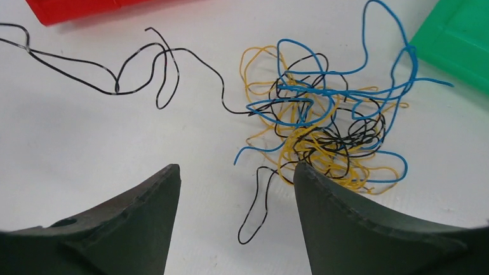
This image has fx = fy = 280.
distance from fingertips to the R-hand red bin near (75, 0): 0.329 m.
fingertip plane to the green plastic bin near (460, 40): 0.105 m.
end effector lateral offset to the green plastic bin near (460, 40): Right: 0.169 m.
